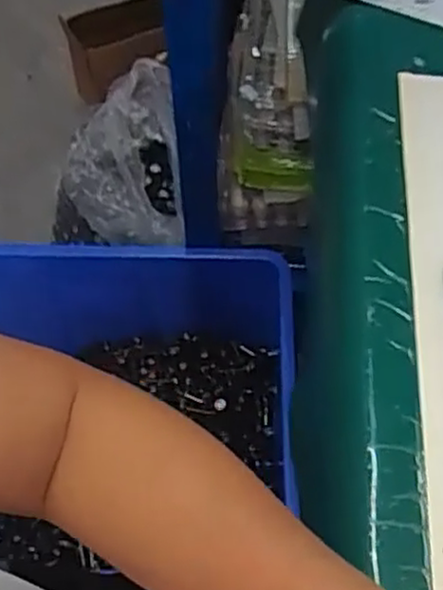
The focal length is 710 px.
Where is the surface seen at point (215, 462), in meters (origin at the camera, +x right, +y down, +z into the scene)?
(-0.002, 0.074, 0.306)

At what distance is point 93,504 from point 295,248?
0.799 metres

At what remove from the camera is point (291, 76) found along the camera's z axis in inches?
34.15

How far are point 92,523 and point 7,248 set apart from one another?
0.816 meters

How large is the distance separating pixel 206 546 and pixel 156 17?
50.75 inches

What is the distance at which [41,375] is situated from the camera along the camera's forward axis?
1.043 ft

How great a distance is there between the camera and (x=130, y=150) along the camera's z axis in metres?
1.293

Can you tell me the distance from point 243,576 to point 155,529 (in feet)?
0.151

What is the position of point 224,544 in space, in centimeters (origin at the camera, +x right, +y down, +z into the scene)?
(0.1, 10.3, 28.0)

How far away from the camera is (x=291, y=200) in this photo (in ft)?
3.209

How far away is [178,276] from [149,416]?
763 millimetres

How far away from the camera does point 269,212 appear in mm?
1009

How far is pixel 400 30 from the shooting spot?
0.606 meters

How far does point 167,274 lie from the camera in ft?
3.532

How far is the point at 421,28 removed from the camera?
0.608 metres

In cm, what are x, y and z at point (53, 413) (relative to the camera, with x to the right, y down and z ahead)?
(-7.2, 5.2, 31.0)

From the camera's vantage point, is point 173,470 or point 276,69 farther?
point 276,69

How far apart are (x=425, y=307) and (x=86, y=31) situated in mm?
1281

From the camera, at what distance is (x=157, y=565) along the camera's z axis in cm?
29.3
